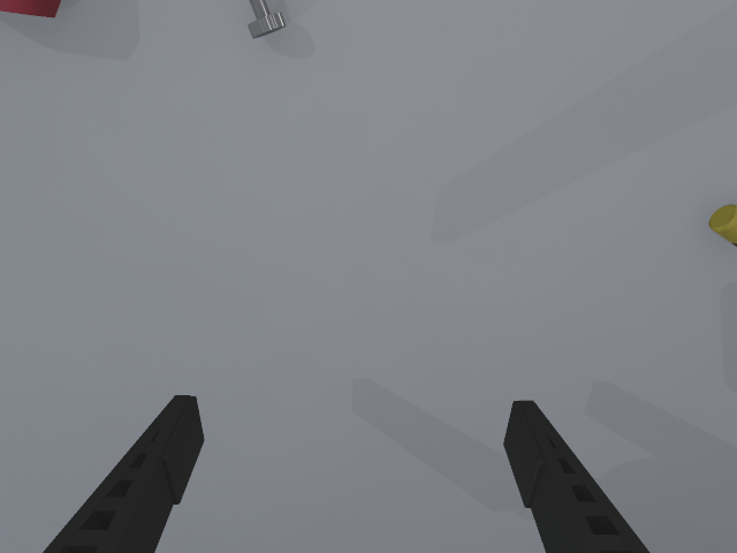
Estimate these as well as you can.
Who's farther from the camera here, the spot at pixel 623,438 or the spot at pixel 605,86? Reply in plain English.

The more distant is the spot at pixel 623,438.

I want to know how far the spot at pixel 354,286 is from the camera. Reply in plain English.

Estimated at 0.162 meters.

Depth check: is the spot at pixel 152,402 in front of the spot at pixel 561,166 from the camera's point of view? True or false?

false

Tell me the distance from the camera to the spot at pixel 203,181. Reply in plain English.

Approximately 0.143 meters.

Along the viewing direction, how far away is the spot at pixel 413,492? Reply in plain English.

Looks like 0.209 meters.

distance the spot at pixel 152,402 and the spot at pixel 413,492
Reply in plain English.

Close to 0.119 meters.

